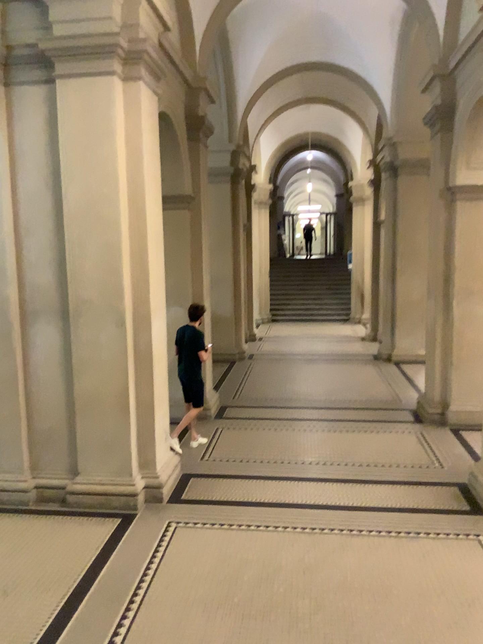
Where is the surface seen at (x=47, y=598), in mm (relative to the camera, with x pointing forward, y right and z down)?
(3717, -1356, 1940)

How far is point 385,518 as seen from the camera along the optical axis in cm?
481

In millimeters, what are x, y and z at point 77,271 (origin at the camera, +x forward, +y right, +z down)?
(4836, -1490, -439)

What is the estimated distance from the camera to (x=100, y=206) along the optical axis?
4.84 meters

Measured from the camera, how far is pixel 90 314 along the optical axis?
16.0 feet

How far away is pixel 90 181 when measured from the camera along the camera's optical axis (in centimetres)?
483

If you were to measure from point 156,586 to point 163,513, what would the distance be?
3.53ft

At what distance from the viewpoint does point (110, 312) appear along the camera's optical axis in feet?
16.1

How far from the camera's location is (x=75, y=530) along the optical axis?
4652 millimetres

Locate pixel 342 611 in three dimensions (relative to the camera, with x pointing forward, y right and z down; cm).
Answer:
(355, 66, 193)

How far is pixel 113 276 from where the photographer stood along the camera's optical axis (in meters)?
4.89

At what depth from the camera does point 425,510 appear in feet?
16.2

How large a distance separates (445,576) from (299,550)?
3.60ft

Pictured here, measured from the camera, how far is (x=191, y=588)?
3807 mm
